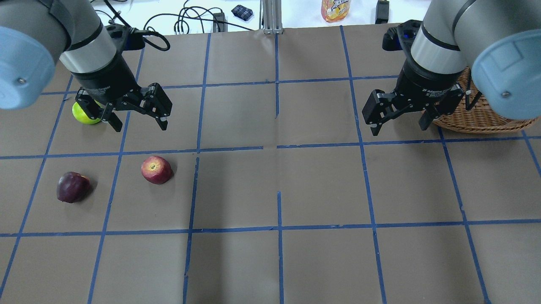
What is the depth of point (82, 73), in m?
0.420
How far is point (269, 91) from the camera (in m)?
0.971
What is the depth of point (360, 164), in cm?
84.7
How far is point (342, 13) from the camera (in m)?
1.154
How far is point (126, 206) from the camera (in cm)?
83.3
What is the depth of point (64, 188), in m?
0.794
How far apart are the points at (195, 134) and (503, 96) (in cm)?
79.4
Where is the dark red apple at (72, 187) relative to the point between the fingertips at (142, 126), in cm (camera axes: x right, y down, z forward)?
-28.1, 14.7, 20.8
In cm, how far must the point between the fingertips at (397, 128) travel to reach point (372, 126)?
6.2
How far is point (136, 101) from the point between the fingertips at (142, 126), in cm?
9.0
